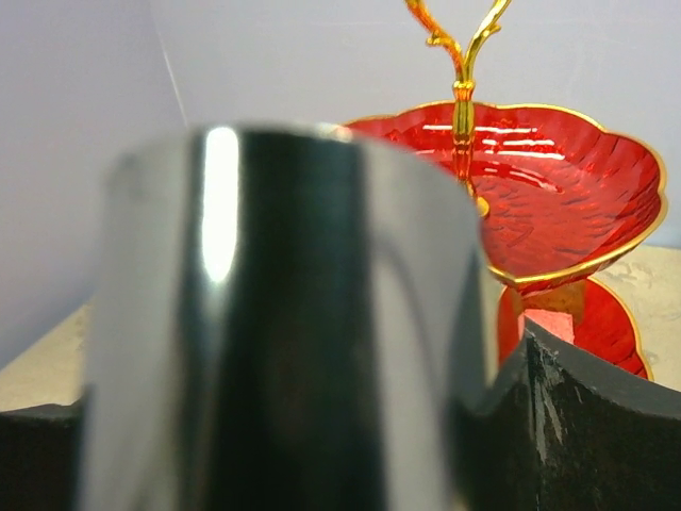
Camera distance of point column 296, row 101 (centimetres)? 64.5 centimetres.
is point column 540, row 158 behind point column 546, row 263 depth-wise Yes.
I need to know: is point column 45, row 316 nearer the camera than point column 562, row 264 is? No.
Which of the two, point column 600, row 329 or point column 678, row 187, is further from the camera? Point column 678, row 187.
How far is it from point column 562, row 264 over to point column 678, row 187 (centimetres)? 47.4 centimetres.
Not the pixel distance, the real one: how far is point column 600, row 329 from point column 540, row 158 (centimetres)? 9.9 centimetres.
